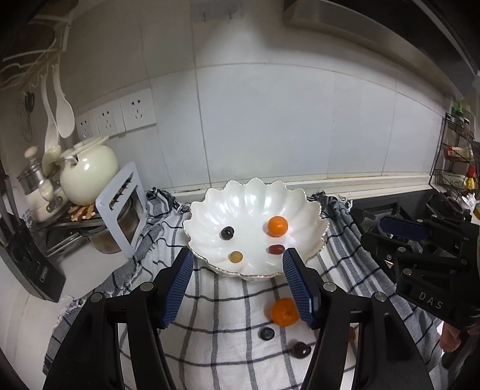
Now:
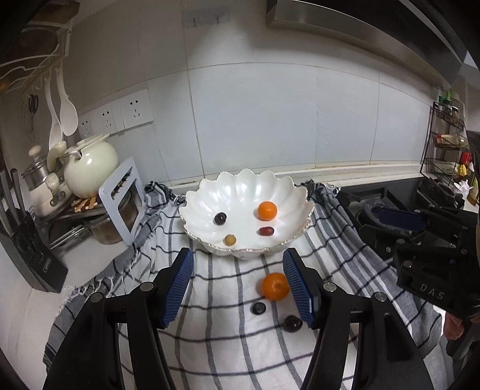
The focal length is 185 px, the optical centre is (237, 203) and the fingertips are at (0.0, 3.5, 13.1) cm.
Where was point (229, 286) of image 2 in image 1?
[235, 308]
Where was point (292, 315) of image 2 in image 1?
[301, 342]
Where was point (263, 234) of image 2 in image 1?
[272, 252]
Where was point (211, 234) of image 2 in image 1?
[218, 251]
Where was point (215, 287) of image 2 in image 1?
[221, 308]
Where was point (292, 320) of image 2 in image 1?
[301, 346]
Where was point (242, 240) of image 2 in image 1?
[250, 257]
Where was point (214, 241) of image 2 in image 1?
[221, 258]
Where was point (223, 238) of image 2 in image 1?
[229, 254]
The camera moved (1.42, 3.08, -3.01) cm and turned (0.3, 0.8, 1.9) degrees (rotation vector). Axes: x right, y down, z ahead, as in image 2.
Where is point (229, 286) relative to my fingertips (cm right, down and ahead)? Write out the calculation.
Match in image 1: (235, 308)
Lens distortion: too large to triangulate
Depth by eye ~ 29.5 cm
Right of the camera ~ -1.5 cm
Down from the camera ~ 14.2 cm
Offset = (right, down, depth) - fingertips = (-1.5, 14.2, 29.5) - (0.0, 3.5, 13.1) = (-1.5, 10.7, 16.4) cm
Between the fingers? no
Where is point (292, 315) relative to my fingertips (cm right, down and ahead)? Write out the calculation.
Match in image 1: (301, 342)
Lens distortion: too large to triangulate
Depth by eye ~ 22.4 cm
Right of the camera ~ 7.9 cm
Down from the camera ~ 16.2 cm
Offset = (right, down, depth) - fingertips = (7.9, 16.2, 22.4) - (0.0, 3.5, 13.1) = (7.9, 12.7, 9.3) cm
Between the fingers? no
